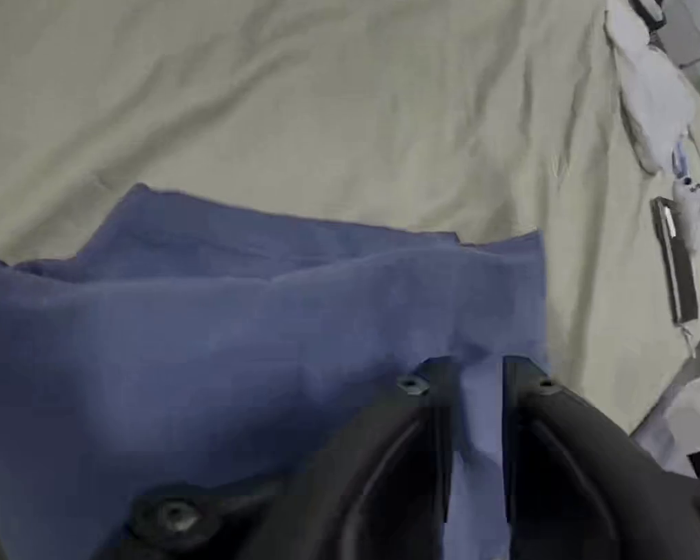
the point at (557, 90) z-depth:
30 centimetres.
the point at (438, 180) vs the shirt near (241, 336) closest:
The shirt near (241, 336).
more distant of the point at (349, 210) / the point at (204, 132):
The point at (349, 210).
